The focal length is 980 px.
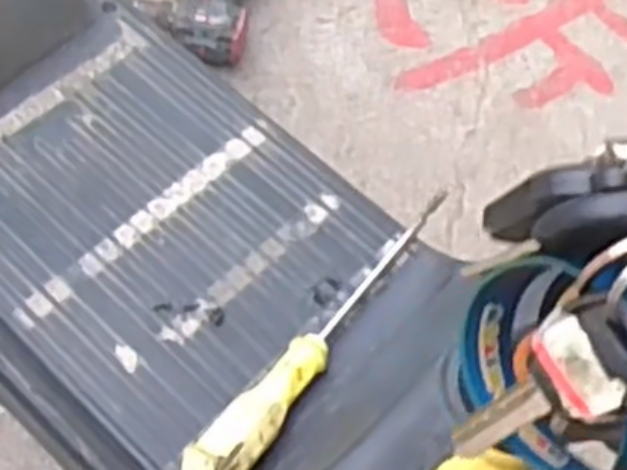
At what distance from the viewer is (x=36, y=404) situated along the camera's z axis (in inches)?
23.38

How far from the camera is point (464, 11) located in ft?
3.841

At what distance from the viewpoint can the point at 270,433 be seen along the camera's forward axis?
0.532 metres

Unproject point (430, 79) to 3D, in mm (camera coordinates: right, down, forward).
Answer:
(125, -173, 1116)

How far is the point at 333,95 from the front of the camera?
1.077 meters

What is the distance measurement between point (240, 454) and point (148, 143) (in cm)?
22.2

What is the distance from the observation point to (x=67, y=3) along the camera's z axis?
66.2 centimetres

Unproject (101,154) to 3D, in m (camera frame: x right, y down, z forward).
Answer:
(-0.138, -0.052, 0.627)

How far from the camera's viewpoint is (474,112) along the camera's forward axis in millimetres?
1100

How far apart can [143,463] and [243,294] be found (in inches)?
4.62

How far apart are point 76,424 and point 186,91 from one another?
233 millimetres

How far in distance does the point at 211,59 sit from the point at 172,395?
0.569m

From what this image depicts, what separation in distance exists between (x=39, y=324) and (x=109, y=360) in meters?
0.048

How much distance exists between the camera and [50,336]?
1.854ft

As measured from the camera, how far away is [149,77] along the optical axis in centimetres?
66.0

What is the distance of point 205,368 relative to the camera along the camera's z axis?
1.875 ft

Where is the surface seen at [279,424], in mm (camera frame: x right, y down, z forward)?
(-19, 102, 536)

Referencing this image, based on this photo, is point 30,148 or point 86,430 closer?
point 86,430

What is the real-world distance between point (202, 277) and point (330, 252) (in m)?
0.083
